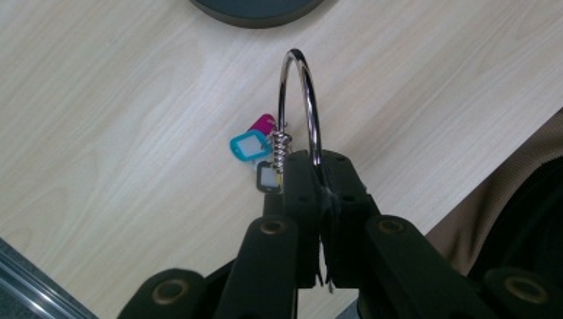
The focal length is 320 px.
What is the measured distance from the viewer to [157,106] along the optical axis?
258mm

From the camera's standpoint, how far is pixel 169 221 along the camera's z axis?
0.895 ft

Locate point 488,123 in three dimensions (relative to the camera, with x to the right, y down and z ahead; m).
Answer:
(0.174, -0.030, 0.261)

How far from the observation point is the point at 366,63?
0.832 ft

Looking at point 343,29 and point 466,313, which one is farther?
point 343,29

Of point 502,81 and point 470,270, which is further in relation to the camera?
point 470,270

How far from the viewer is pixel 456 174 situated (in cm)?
26.8

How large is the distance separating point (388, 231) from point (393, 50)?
8.64 inches

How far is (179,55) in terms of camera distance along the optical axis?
0.251m

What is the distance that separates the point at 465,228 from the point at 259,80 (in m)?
0.280

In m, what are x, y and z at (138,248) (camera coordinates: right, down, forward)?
(-0.125, 0.078, 0.276)

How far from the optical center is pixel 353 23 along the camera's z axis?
0.817ft

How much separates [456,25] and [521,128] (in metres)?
0.103

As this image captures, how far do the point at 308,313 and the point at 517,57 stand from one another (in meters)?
0.284

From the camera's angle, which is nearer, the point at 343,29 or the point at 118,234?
the point at 343,29

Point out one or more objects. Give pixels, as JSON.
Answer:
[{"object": "key ring", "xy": [301, 106]}]

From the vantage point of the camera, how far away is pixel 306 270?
83mm

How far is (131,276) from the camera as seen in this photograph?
0.920 ft
